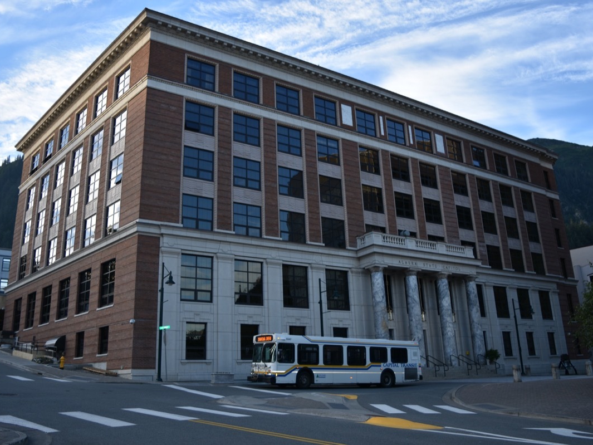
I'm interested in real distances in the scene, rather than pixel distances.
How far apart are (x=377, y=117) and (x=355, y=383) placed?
87.5ft

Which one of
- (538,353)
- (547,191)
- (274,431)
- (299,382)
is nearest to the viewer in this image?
(274,431)

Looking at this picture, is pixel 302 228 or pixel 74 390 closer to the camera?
pixel 74 390

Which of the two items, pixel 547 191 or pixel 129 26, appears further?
pixel 547 191

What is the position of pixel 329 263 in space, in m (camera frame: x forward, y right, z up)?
(43.81, 2.73, -3.36)

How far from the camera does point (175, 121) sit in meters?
39.9

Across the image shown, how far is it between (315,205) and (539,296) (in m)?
30.7

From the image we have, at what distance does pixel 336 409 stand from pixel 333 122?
33.5 metres

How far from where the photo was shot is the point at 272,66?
45.9m

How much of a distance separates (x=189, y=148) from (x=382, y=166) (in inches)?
752

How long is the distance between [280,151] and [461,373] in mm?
24001

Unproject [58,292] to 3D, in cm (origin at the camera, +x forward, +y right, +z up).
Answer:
(4575, -2039, -602)

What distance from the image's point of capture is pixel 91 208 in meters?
43.8

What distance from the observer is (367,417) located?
17.1 meters

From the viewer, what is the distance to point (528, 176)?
65124mm

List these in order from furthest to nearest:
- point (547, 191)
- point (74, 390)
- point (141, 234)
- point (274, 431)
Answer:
point (547, 191) → point (141, 234) → point (74, 390) → point (274, 431)

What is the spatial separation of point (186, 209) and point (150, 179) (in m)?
3.31

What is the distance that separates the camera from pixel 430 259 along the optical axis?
46975mm

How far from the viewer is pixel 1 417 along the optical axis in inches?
578

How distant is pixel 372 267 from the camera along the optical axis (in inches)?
1729

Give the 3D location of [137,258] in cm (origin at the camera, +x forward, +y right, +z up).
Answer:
(3548, -1058, -240)

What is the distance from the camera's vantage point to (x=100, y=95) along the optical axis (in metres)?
46.8

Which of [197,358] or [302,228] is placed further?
[302,228]
